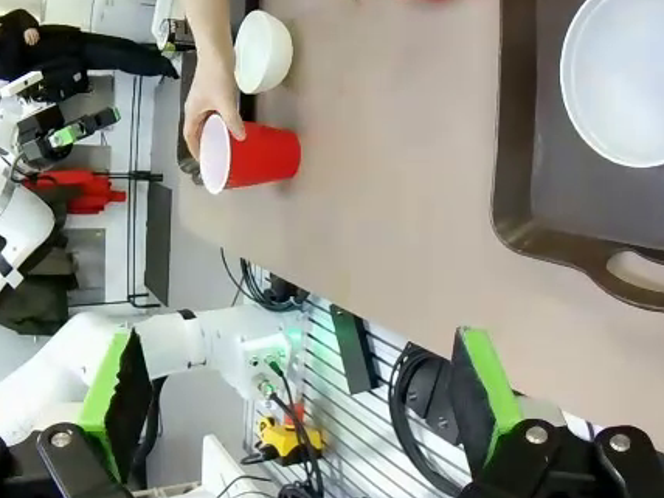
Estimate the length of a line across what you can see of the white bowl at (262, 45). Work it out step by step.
Actual size ≈ 10.4 cm
Opposite edges: (263, 11), (263, 90)
Apparent size = 90 − 11 = 79 px
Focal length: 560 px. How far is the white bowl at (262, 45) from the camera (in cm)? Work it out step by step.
Distance = focal length × actual size / apparent size = 560 × 10.4 / 79 = 73.7 cm
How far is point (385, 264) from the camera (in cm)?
57.1
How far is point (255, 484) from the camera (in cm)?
103.7
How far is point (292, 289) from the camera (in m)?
1.007
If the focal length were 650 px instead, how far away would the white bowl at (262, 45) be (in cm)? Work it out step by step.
Distance = focal length × actual size / apparent size = 650 × 10.4 / 79 = 85.6 cm
